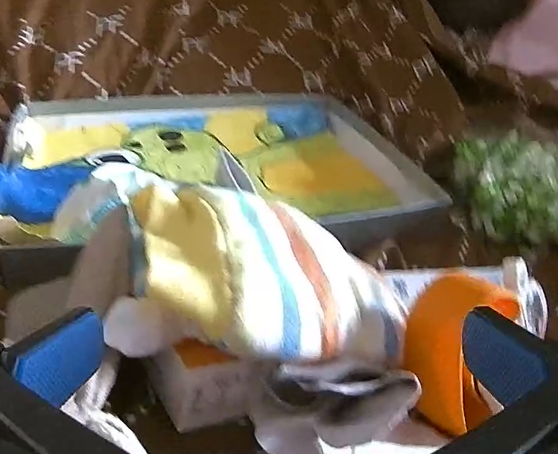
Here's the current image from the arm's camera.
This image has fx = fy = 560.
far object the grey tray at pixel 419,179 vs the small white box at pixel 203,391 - the grey tray
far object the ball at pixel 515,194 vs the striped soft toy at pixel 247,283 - the ball
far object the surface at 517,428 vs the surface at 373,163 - the surface at 373,163
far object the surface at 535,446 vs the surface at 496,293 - the surface at 496,293
